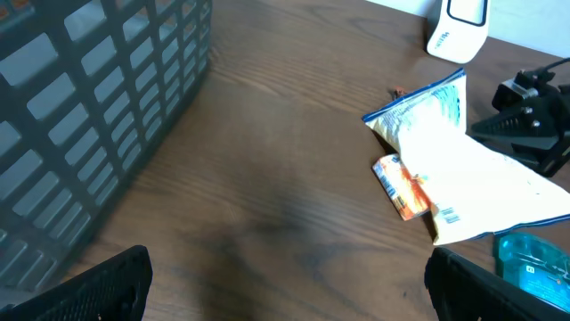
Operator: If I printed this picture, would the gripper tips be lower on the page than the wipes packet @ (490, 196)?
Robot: yes
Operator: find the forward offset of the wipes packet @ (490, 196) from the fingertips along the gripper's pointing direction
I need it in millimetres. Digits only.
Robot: 181
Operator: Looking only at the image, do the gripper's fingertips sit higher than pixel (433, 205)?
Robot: no
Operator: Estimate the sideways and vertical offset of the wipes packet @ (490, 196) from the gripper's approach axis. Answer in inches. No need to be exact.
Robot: right: 8 / down: 4
